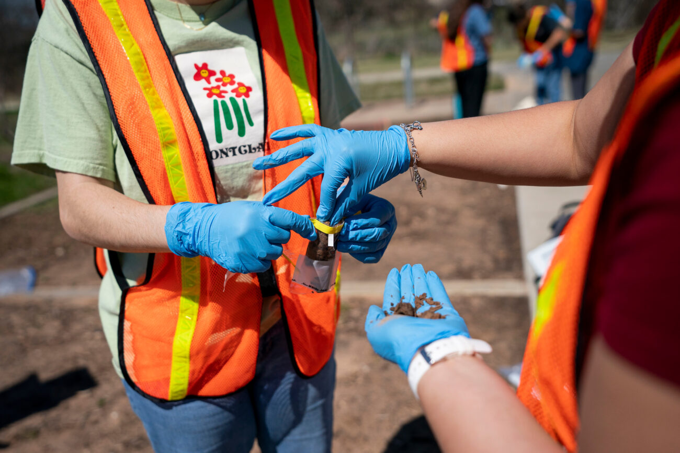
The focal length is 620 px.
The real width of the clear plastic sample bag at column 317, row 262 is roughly 0.051m.
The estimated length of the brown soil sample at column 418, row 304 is 0.055m.
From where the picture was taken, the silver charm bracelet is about 0.749m away.
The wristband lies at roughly 0.531m from the camera.
